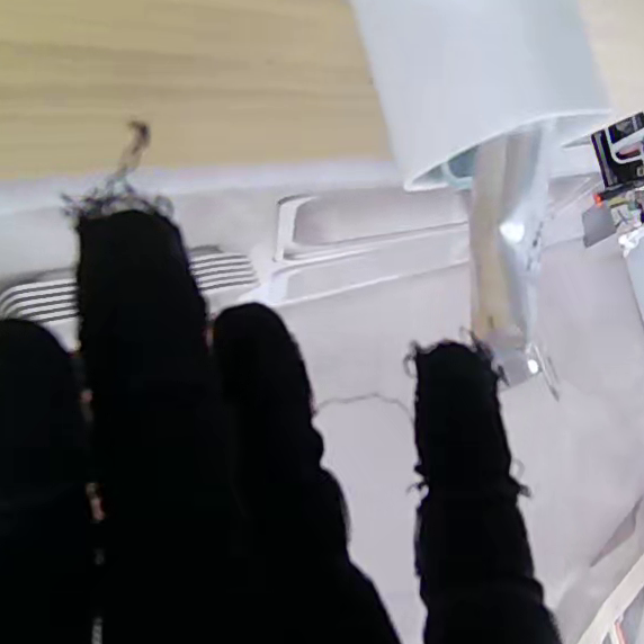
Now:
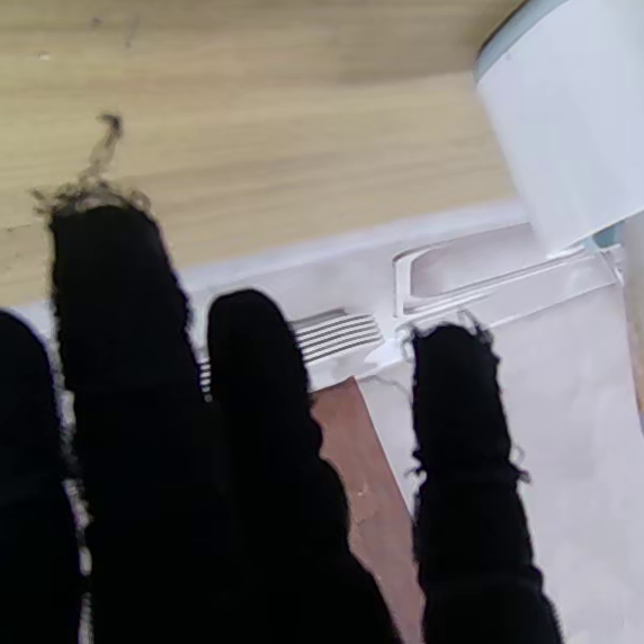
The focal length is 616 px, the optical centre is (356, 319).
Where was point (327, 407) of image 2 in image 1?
hidden
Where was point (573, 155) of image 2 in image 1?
[436, 73]
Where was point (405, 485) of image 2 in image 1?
hidden
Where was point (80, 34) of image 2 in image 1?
out of view
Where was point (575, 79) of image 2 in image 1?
out of view
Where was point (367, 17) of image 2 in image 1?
out of view
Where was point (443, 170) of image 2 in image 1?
[330, 107]
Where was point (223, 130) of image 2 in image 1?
out of view
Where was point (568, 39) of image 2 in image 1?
out of view
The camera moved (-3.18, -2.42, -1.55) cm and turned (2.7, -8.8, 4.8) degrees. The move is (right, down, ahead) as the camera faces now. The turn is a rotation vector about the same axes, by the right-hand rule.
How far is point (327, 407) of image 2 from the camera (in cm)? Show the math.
Match in image 1: hidden, so can't triangulate
Depth ≈ 60.4 cm
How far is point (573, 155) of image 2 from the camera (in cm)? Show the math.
Match in image 1: (436, 73)
Lens distortion: small
With the camera's turn undone = (436, 73) rotated by (-2.7, 8.8, -4.8) degrees = (512, 90)
Disparity in y = 90 - 155 = -65 px
Pixels from centre = 90 - 319 = -229 px
Depth = (focal length × move down - pixels from centre × move ahead) / disparity = (616 × (-2.42) - (-229) × (-1.55)) / (-65) = (-1490.72 - 354.95) / (-65) = -1845.67 / (-65) = 28.4 cm
